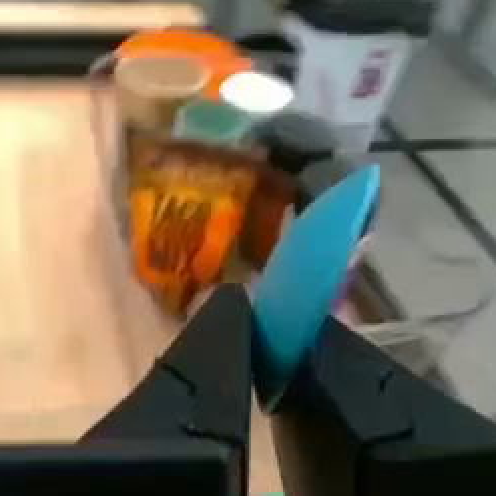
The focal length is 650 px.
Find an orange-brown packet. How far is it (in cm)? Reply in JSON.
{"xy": [193, 177], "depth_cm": 34.2}
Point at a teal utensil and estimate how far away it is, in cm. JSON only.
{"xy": [310, 266], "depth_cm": 8.7}
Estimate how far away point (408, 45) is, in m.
1.879
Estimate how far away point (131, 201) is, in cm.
35.9
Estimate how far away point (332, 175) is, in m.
0.342
